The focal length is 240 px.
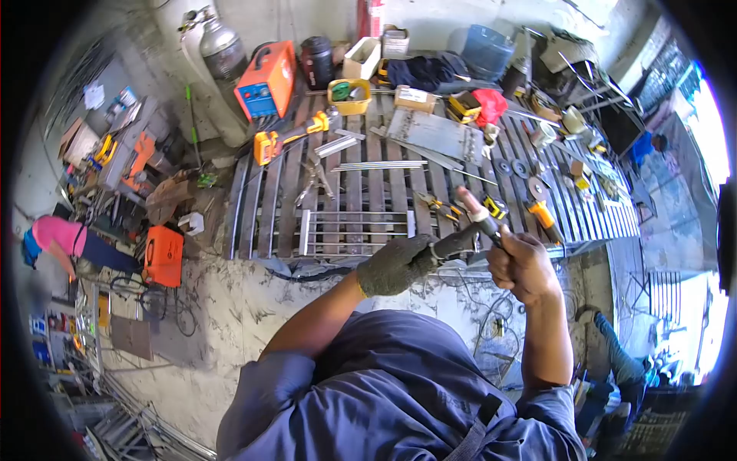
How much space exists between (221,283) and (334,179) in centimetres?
137.8

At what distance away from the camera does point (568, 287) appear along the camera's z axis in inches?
62.92

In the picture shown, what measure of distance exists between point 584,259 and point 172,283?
3679 millimetres

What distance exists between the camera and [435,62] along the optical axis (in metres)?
0.86

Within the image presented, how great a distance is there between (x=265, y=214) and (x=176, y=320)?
169.0cm

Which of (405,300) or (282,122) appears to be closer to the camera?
(282,122)

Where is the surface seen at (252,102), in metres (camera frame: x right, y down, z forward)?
(-0.495, -0.540, 0.751)

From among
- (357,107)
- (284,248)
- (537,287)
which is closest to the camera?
(537,287)

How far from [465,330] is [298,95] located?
175.4 cm

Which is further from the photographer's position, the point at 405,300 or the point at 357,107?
the point at 405,300

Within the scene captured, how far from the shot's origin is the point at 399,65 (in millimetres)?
888

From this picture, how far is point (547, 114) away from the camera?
962 millimetres

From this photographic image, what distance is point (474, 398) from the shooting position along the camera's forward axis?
25.0cm

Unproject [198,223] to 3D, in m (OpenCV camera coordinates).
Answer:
(-1.345, -0.092, 1.441)

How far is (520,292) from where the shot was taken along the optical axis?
30.5cm

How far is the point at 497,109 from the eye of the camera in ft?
2.98

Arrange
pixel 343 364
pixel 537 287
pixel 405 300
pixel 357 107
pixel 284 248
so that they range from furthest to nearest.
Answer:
1. pixel 405 300
2. pixel 357 107
3. pixel 284 248
4. pixel 343 364
5. pixel 537 287

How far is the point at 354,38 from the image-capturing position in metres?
0.88

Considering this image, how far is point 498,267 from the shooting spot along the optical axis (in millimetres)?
311

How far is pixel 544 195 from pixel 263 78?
116.5cm

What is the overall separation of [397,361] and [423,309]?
128.2cm

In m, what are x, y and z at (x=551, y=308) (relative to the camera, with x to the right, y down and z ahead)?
(0.262, 0.108, 0.266)

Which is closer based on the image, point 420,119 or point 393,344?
point 393,344
